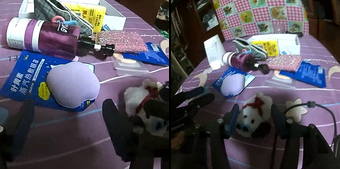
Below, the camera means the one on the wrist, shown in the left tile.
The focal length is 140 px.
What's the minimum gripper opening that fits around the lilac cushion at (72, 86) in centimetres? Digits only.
6.5
